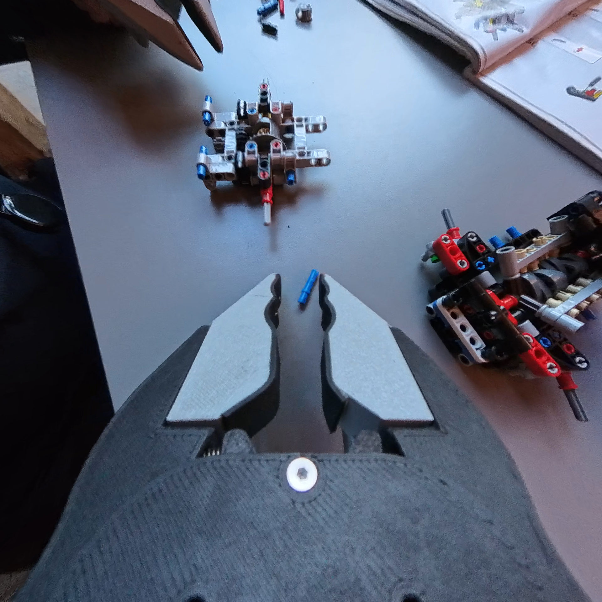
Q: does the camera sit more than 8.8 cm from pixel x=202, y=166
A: yes
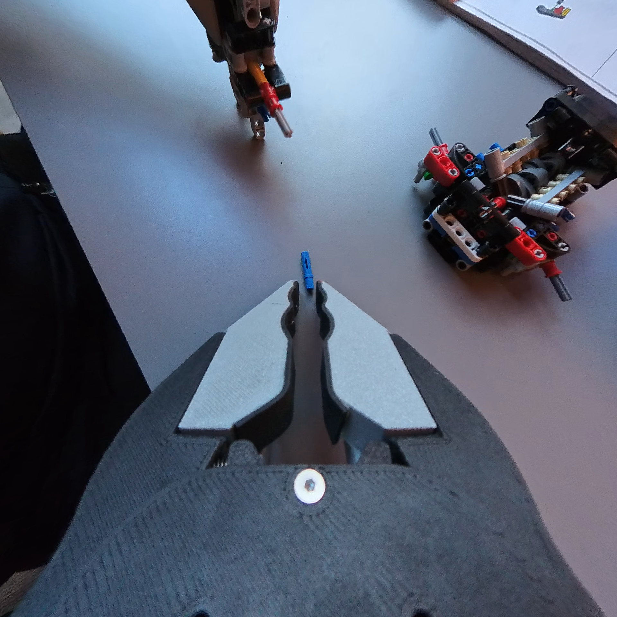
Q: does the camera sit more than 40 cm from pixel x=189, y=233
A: no
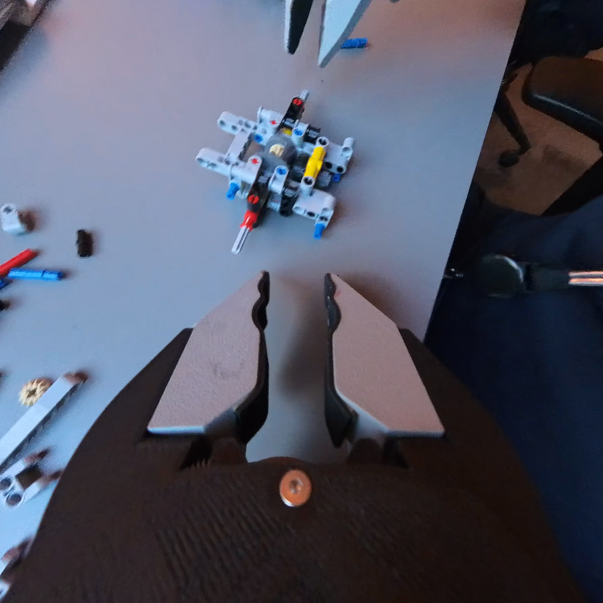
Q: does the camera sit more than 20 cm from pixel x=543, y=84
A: yes
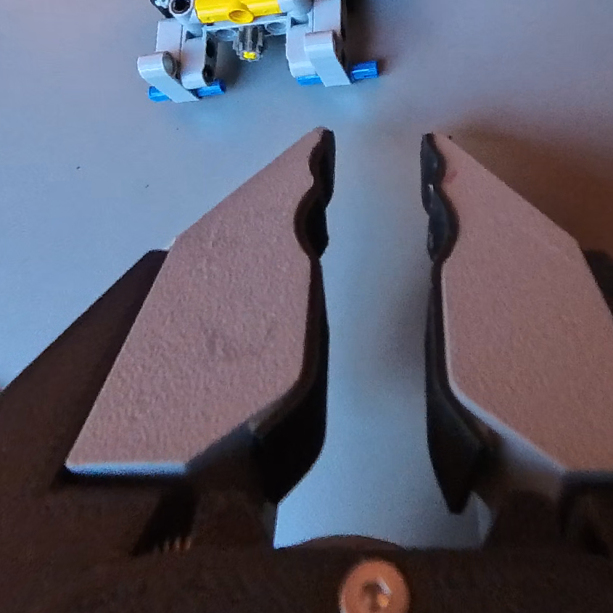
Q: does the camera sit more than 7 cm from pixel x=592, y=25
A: yes
